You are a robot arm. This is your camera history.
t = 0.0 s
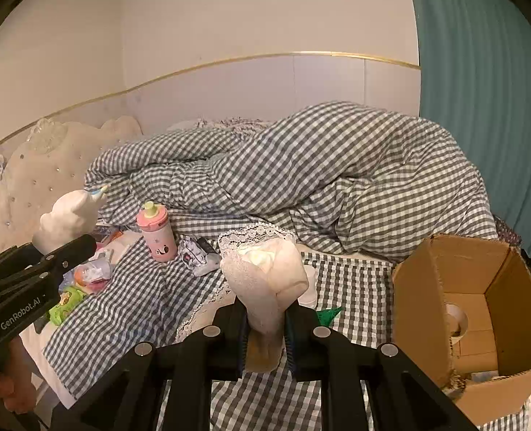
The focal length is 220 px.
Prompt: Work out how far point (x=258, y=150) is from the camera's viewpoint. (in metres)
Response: The depth is 0.473m.

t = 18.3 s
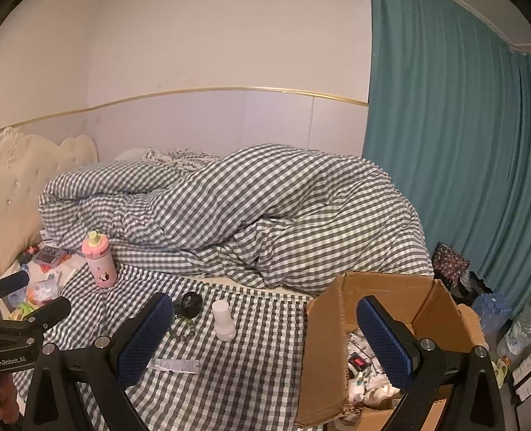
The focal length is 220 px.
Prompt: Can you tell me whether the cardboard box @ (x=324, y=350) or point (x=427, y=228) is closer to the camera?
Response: The cardboard box @ (x=324, y=350) is closer.

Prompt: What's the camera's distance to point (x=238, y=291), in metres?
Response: Roughly 0.545m from the viewpoint.

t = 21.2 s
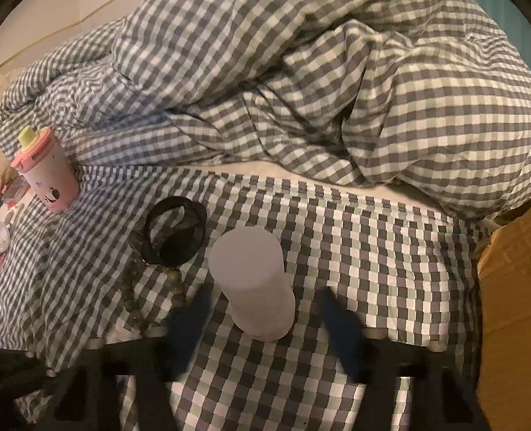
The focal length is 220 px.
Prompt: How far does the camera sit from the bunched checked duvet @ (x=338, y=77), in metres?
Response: It's about 0.169m away.

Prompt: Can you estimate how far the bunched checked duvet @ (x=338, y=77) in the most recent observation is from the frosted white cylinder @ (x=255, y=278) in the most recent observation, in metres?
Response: Somewhere around 0.186m.

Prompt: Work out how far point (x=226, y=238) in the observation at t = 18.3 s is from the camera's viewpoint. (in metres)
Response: That's 0.573m.

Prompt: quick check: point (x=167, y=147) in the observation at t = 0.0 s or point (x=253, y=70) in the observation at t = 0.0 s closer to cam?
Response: That would be point (x=167, y=147) in the observation at t = 0.0 s.

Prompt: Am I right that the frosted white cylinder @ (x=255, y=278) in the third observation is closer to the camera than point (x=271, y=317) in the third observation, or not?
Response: yes

